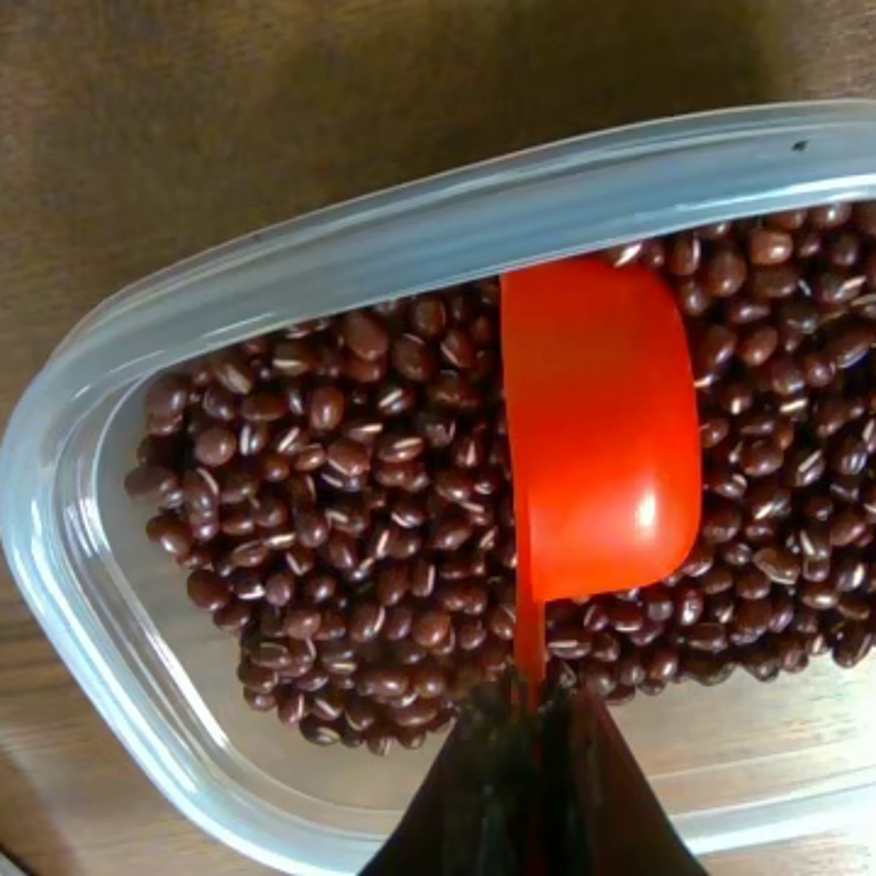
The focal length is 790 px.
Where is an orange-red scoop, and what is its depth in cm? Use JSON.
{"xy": [597, 366], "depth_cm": 11.3}
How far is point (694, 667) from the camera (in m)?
0.153
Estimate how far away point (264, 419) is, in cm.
12.6
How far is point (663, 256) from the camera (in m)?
0.122
